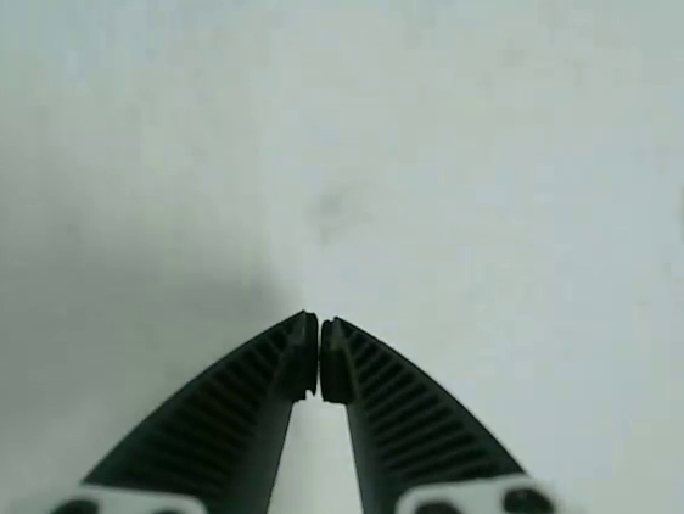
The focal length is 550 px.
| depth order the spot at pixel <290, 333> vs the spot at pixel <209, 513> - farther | The spot at pixel <290, 333> |
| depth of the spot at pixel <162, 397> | 14 cm |
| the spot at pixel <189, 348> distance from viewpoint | 14 cm |
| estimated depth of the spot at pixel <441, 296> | 15 cm |
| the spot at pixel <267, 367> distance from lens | 11 cm |
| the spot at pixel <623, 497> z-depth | 17 cm |
